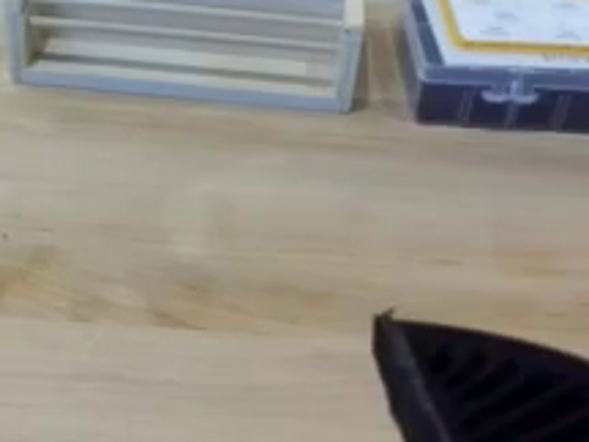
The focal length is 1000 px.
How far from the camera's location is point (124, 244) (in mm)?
434

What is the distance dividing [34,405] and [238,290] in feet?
0.34

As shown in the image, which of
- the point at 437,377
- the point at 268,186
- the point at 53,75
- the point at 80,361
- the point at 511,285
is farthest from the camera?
the point at 53,75

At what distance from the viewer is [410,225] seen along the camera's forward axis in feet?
1.53

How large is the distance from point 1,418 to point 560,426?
0.837 feet

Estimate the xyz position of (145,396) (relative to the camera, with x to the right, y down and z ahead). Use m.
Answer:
(-0.056, 0.066, 0.368)

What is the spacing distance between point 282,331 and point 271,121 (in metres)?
0.15

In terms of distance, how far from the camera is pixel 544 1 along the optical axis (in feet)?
1.90

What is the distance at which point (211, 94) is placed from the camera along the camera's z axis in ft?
1.74

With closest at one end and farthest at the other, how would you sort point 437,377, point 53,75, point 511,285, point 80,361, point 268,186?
point 437,377 → point 80,361 → point 511,285 → point 268,186 → point 53,75

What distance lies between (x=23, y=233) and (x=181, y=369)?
0.346ft

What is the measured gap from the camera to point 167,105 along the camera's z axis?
1.724 feet

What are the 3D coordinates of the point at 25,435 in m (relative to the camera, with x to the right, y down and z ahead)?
(-0.096, 0.077, 0.346)

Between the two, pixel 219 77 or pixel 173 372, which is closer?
pixel 173 372

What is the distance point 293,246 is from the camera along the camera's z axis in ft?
1.46

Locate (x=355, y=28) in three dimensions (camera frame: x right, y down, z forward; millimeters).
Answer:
(29, -95, 507)

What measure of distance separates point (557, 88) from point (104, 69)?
0.759 ft

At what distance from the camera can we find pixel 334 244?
1.479 ft

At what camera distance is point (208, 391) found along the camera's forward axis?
374 millimetres

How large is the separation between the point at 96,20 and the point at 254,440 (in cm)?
26.9

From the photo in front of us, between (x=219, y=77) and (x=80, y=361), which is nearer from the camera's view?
(x=80, y=361)

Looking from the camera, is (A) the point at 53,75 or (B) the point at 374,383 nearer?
(B) the point at 374,383

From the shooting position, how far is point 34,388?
0.36 metres
